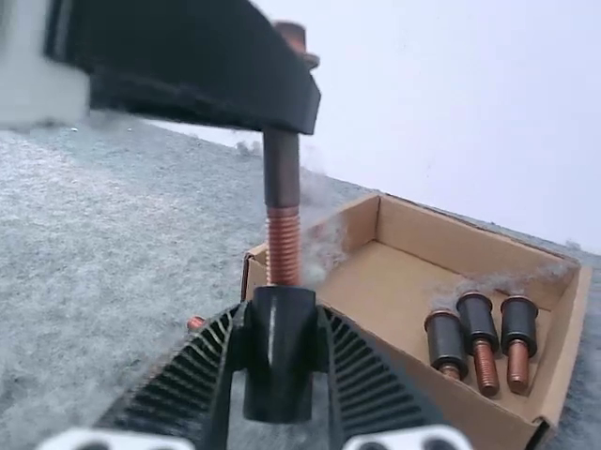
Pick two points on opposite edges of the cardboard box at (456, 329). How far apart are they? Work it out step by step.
True span ≈ 14.9 cm
Opposite edges: (323, 282), (571, 370)
Apparent span = √((571 - 323)² + (370 - 282)²) = 263 px
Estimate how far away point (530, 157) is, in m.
0.378
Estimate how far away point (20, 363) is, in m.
0.203
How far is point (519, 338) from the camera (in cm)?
23.3
